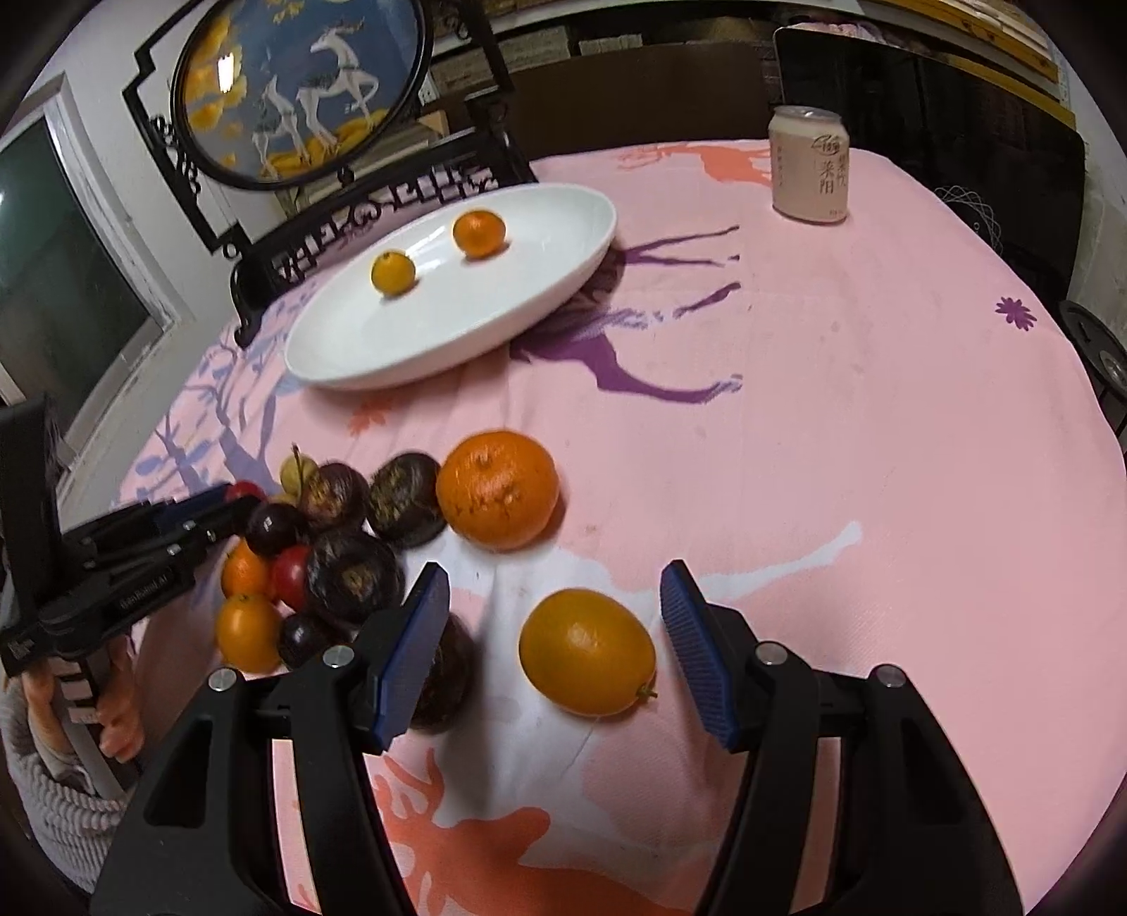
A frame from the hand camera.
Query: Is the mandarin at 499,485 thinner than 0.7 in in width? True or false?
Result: false
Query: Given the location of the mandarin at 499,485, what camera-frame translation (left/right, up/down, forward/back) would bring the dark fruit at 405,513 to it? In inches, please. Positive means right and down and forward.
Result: 1.6, -0.5, -0.8
